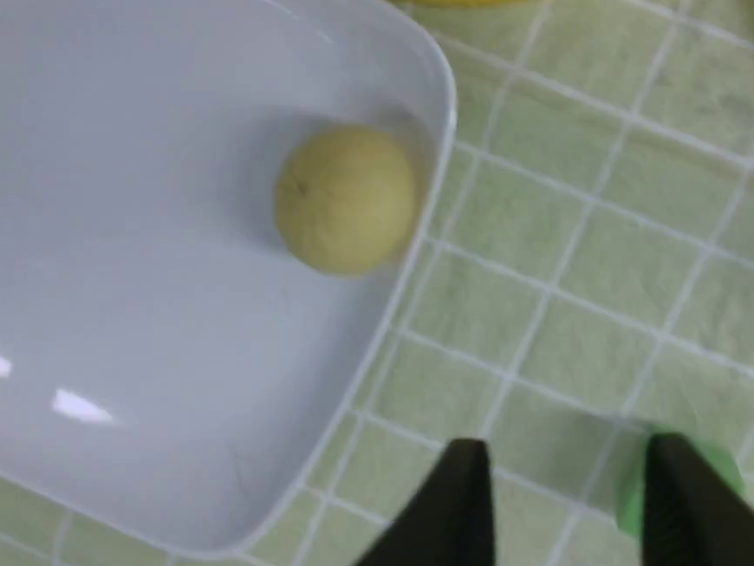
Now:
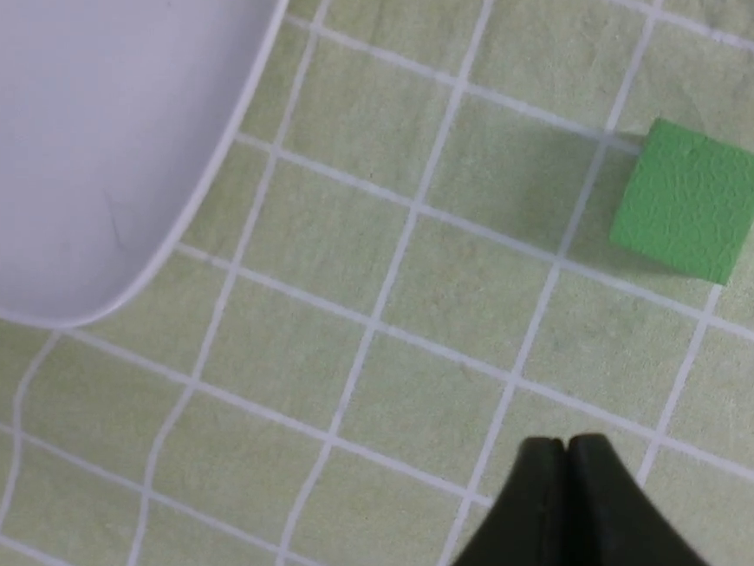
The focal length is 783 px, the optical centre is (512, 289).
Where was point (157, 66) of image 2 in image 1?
[269, 348]
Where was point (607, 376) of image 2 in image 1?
out of view
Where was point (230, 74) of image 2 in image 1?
[329, 364]
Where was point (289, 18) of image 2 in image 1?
[374, 317]
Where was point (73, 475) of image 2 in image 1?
out of view
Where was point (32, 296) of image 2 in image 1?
[176, 520]
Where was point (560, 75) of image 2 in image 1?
[587, 374]
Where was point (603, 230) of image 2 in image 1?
[618, 488]
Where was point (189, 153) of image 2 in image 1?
[296, 419]
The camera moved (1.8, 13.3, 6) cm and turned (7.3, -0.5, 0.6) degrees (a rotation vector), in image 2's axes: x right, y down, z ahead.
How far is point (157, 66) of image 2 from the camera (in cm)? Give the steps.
Match in image 1: (269, 348)
Lens distortion: small
With the camera's turn undone = (269, 348) rotated by (-7.3, 0.5, -0.6) degrees = (273, 452)
Parallax in y = 452 - 66 = 386 px
Pixels from centre = 452 - 289 = 163 px
Depth = (focal length * move down - pixels from centre * move ahead) / parallax = (783 * 13.3 - 163 * 6) / 386 = (10413.9 - 978) / 386 = 9435.9 / 386 = 24.4 cm
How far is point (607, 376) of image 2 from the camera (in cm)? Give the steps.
Match in image 1: out of view, so can't triangulate
Depth: about 23.6 cm
